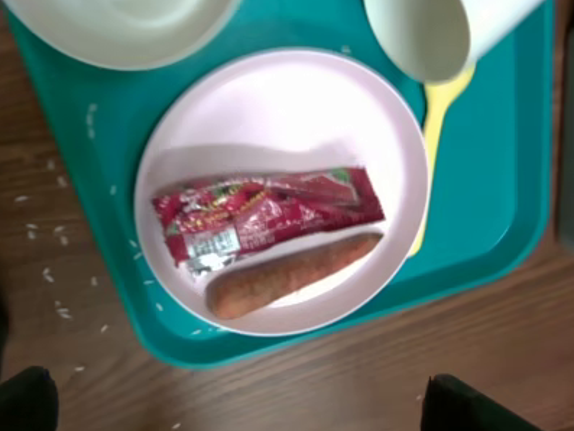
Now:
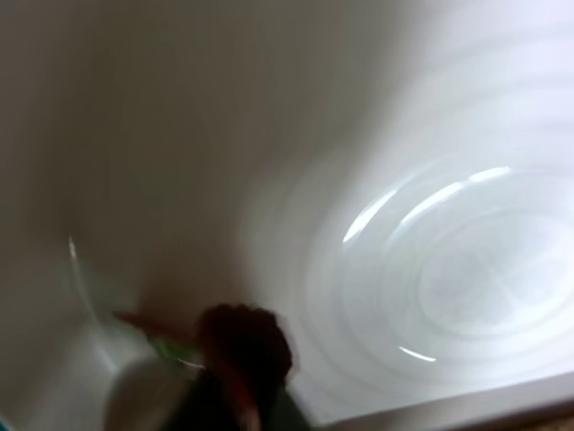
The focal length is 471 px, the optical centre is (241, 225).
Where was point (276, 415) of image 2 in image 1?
on the gripper
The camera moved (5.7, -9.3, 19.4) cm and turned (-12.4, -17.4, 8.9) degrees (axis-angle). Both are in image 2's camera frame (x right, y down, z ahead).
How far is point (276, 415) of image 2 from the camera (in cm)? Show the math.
Same point in image 1: it moves with the camera, so can't triangulate
Depth ≈ 7.2 cm
